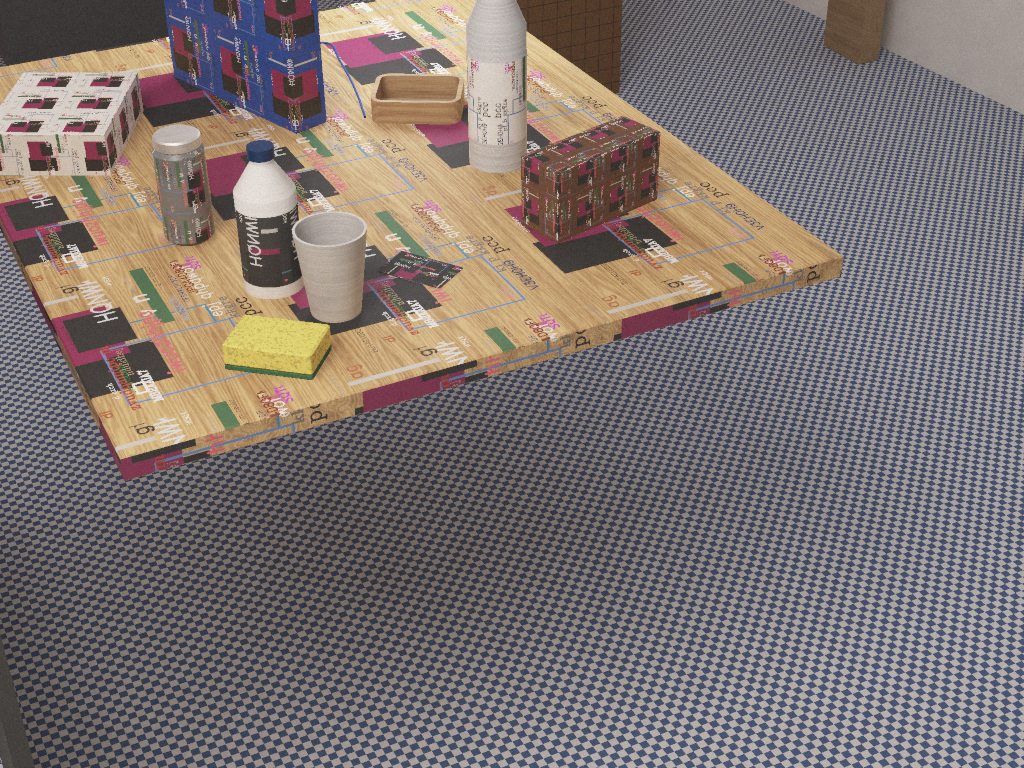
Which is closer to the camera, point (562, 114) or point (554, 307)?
point (554, 307)

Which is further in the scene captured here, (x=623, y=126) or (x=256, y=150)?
(x=623, y=126)

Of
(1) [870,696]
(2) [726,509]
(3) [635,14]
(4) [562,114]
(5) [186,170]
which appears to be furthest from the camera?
(3) [635,14]

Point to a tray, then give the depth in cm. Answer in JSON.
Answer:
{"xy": [418, 99], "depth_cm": 220.0}

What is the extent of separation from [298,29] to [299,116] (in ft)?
0.40

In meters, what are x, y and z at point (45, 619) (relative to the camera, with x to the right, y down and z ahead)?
(-0.753, 0.380, 2.509)

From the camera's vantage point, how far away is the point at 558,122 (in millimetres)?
2139

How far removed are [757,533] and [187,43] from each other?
1.24 meters

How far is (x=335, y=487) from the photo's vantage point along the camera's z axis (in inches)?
109.89

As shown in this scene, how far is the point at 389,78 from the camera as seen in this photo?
86.68 inches

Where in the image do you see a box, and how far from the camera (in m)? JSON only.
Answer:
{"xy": [589, 178], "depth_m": 1.841}

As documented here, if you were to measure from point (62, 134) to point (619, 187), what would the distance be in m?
0.71

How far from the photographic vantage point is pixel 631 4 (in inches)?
189.00

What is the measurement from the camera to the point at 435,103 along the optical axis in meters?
2.12

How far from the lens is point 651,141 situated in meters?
1.89

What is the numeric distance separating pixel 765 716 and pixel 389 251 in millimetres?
964

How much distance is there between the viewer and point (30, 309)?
10.872ft

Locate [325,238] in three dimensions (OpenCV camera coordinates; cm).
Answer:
(-20.6, -16.1, 171.7)

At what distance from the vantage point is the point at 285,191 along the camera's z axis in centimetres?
169.5
